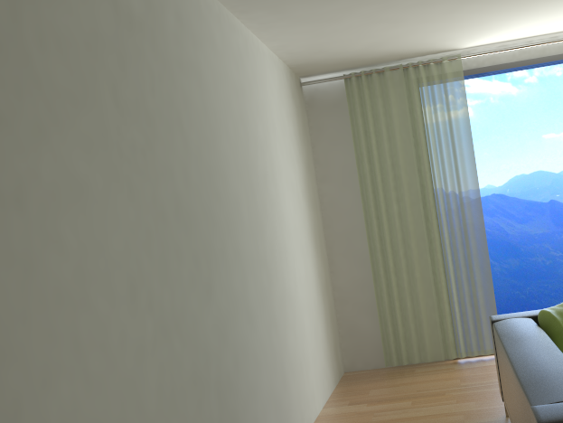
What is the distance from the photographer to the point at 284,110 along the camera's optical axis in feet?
19.9

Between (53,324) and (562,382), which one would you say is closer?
(53,324)

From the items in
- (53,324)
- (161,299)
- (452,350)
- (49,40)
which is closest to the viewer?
(53,324)

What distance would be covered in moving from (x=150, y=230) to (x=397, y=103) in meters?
4.28

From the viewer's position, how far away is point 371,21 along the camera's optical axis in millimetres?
5430

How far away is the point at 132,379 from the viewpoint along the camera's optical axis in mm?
2618

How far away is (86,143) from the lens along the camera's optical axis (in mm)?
2564

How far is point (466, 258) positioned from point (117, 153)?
456cm

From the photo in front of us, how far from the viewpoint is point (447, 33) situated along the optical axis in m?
6.11

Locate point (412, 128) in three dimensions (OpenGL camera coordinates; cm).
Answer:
(113, 71, -688)

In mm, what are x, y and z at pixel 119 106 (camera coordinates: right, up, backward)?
(-565, 368, -2881)

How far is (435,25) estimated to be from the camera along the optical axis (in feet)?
19.0

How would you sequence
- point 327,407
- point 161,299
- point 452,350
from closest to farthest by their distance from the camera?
point 161,299
point 327,407
point 452,350

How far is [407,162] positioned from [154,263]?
423 centimetres

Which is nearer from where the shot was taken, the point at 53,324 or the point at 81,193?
the point at 53,324

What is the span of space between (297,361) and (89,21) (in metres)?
3.02

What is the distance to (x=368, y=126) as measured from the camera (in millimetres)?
6937

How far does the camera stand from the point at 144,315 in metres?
2.80

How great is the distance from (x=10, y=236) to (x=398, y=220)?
512 centimetres

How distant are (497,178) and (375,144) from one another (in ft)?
21.2

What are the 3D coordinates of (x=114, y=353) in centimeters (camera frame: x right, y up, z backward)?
(-52, -44, -252)

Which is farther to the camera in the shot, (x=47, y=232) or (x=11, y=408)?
(x=47, y=232)

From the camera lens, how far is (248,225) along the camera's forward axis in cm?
446
